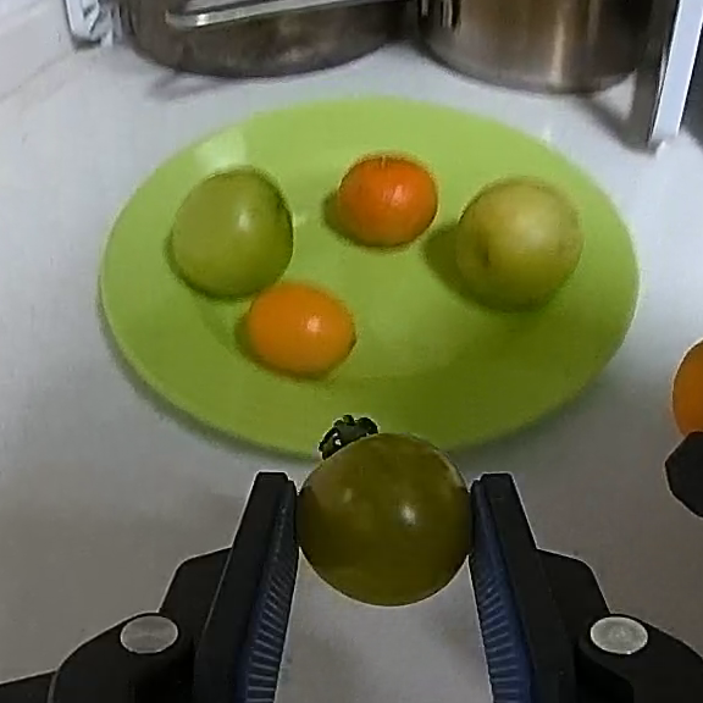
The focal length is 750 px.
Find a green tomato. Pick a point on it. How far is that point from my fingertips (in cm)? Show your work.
Where the fingertips would meet: at (381, 500), depth: about 13.1 cm
Green tomato: at (382, 531), depth: about 11.0 cm
Forward = object depth - fingertip depth = 11.0 - 13.1 = -2.1 cm
Right of the fingertips: about 0.0 cm
Down from the fingertips: about -0.1 cm
Total distance = sqrt(forward^2 + right^2 + down^2) = sqrt((-2.1)^2 + 0.0^2 + (-0.1)^2) = 2.1 cm
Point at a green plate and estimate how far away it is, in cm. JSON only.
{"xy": [579, 369], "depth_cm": 26.1}
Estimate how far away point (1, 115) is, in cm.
42.9
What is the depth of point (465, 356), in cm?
28.0
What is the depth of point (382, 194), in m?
0.308
